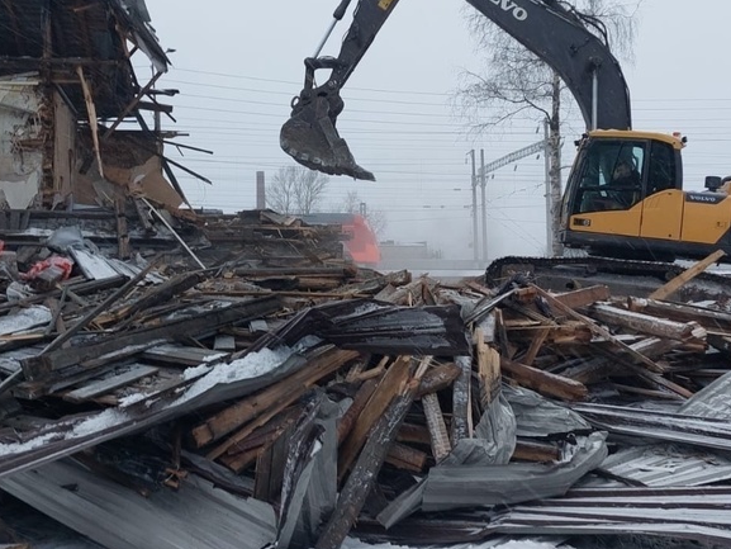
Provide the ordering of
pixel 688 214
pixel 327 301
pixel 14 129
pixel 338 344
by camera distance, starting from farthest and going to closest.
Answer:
pixel 14 129 > pixel 688 214 > pixel 327 301 > pixel 338 344

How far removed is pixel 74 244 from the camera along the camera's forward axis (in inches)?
399

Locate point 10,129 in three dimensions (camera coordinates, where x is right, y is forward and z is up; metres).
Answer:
(-6.10, 13.44, 2.50)

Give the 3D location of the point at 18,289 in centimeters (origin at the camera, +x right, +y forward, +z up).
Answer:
(-332, 752, -14)

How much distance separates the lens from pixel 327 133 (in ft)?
33.4

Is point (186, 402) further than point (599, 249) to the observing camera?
No

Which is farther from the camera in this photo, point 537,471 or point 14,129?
point 14,129

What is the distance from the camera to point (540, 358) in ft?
20.3

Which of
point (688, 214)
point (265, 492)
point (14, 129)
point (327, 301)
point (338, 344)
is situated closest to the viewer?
point (265, 492)

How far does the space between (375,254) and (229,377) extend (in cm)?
2430

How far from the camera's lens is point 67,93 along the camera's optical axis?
14.8m

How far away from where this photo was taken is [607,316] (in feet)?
22.2

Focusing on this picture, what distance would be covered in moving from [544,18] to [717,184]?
343cm

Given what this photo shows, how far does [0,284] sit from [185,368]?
3.87 metres

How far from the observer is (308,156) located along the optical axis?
32.9ft

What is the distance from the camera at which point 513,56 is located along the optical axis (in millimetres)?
20539

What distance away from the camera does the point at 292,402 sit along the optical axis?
188 inches

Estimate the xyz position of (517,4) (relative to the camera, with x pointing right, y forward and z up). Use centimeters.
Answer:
(221, 1087, 393)

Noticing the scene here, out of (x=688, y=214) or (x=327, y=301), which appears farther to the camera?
(x=688, y=214)

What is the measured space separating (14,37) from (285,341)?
12.0 meters

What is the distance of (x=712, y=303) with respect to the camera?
8.95 m

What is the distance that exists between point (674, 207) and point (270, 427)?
7209mm

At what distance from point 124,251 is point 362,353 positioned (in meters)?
7.53
